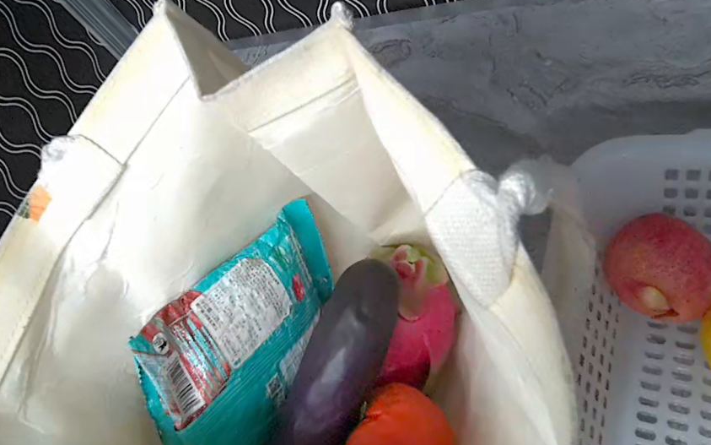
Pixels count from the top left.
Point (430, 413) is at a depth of 32.4cm.
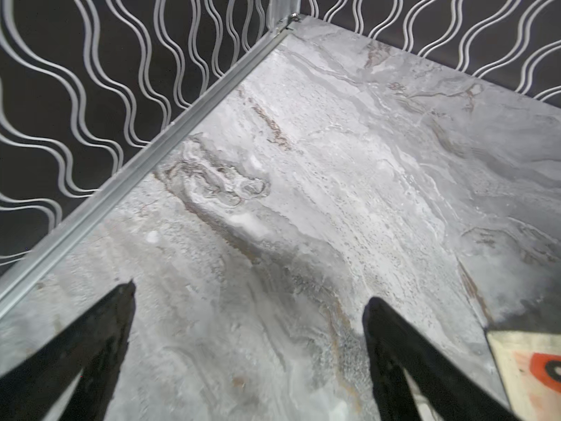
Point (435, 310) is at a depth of 19.9cm.
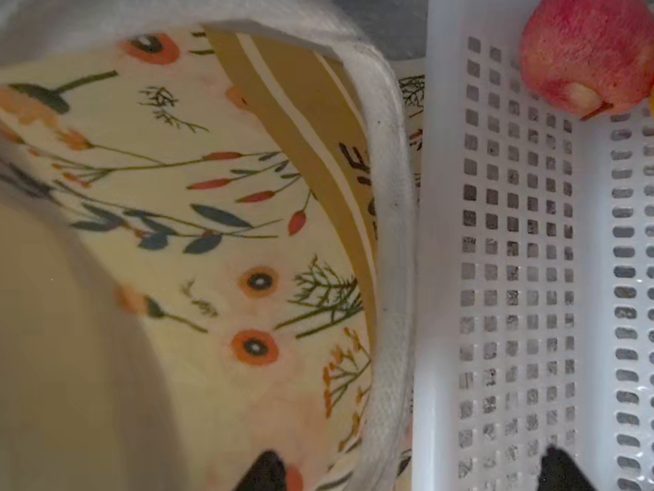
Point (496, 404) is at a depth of 20.7cm.
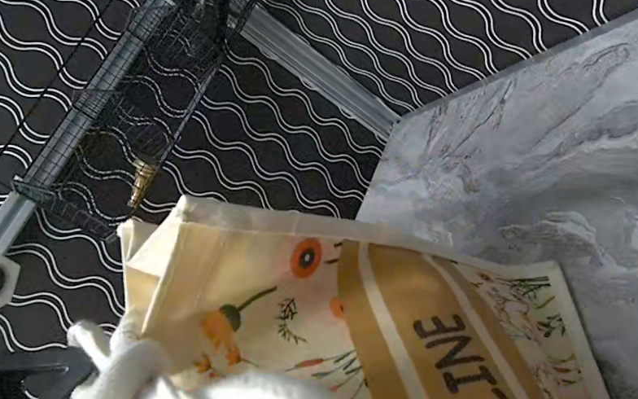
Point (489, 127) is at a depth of 61.2cm.
